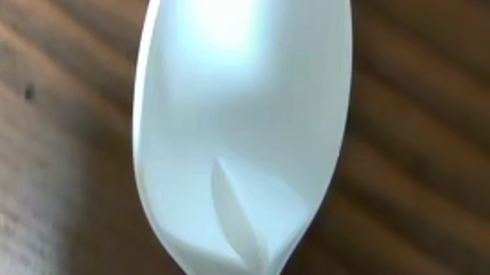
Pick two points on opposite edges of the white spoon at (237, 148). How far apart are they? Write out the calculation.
Actual size ≈ 3.2 cm
Opposite edges: (133, 133), (334, 162)
Apparent size = sqrt((334 - 133)^2 + (162 - 133)^2) = 203 px
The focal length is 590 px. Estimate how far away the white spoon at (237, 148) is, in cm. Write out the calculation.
Depth = focal length * actual size / apparent size = 590 * 3.2 / 203 = 9.3 cm
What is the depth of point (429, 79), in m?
0.098
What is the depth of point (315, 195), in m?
0.093
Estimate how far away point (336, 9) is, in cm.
9.1
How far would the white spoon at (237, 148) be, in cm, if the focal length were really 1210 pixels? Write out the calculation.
Depth = focal length * actual size / apparent size = 1210 * 3.2 / 203 = 19.1 cm
